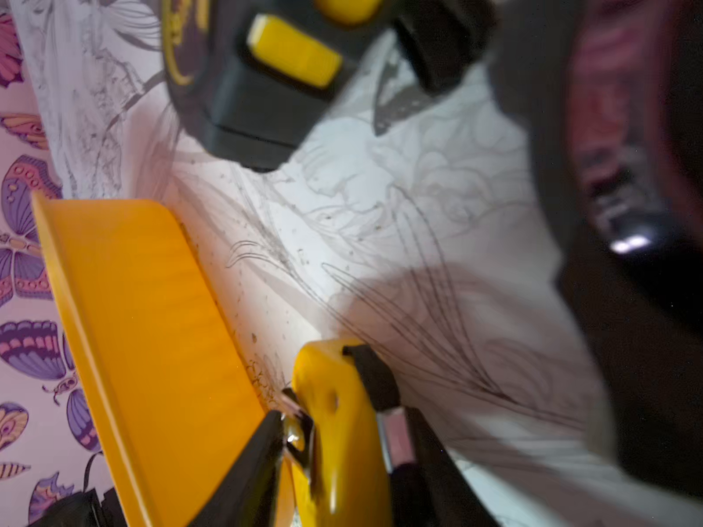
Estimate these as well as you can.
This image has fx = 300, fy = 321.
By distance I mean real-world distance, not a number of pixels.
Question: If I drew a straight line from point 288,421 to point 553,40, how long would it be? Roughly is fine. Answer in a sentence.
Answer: The straight-line distance between point 288,421 and point 553,40 is 107 mm.

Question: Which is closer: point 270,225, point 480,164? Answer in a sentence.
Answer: Of the two, point 270,225 and point 480,164, the one nearest the camera is point 480,164.

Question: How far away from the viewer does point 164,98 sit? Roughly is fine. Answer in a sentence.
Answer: Measured from the camera, point 164,98 is 174 mm away.

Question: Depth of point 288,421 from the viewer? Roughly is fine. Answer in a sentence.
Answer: From the viewpoint of this photo, point 288,421 is 88 mm away.

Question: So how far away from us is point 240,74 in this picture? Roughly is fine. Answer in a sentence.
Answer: Point 240,74 appears at a camera distance of 64 mm.

